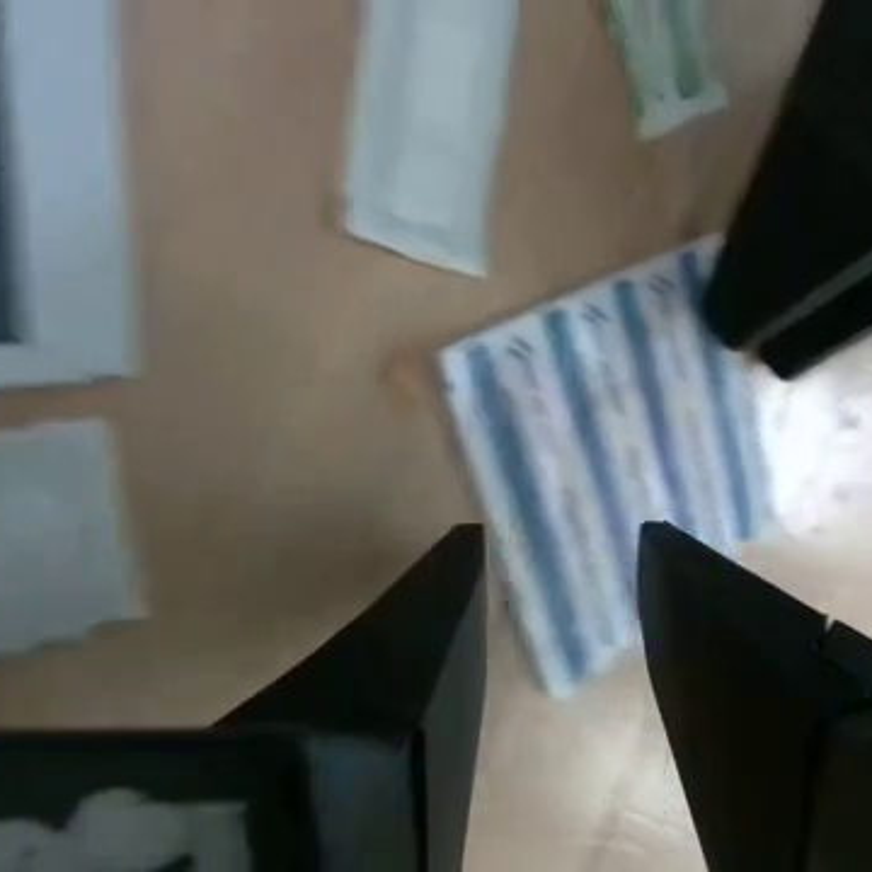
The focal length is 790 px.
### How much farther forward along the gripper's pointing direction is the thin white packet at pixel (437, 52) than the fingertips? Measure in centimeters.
Something like 2.4 centimeters.

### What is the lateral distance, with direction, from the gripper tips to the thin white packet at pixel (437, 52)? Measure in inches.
About 0.8 inches to the left.

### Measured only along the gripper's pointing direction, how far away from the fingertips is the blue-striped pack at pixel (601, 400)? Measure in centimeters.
Estimated 2.7 centimeters.

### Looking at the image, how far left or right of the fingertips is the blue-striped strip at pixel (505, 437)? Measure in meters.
0.011 meters to the left, roughly.

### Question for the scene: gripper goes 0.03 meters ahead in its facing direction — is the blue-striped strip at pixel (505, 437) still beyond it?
Nope

